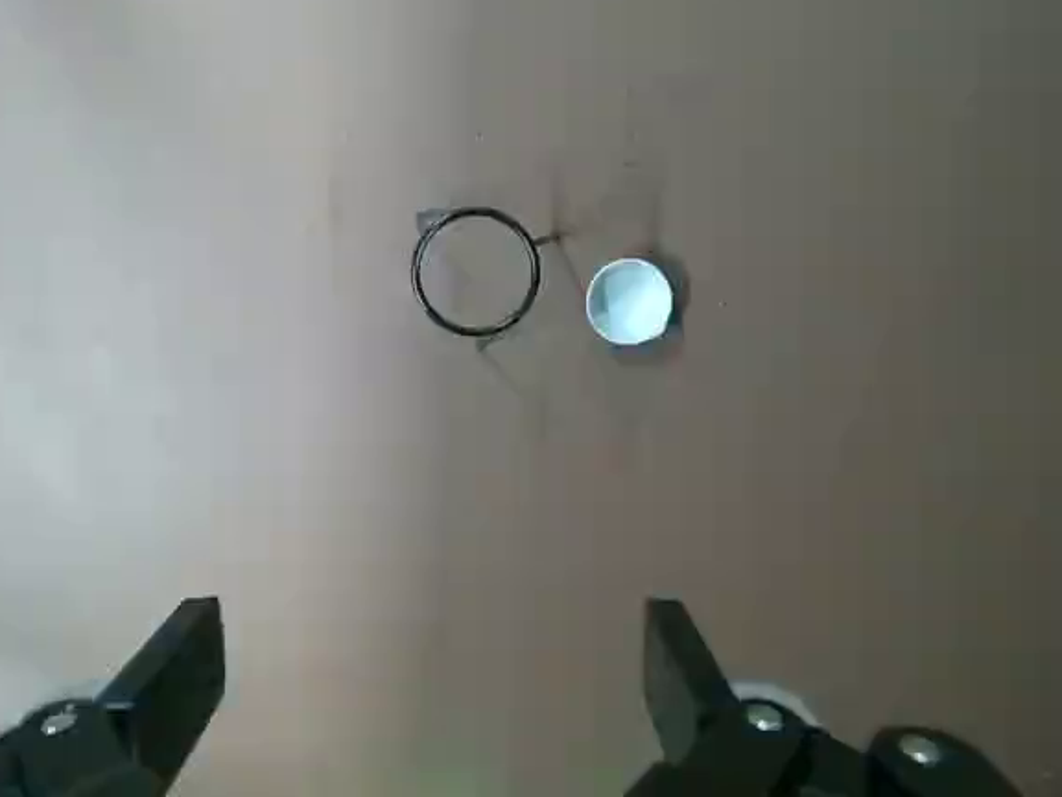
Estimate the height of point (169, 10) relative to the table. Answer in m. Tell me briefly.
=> Relative to the table, the height of point (169, 10) is 0.000 m.
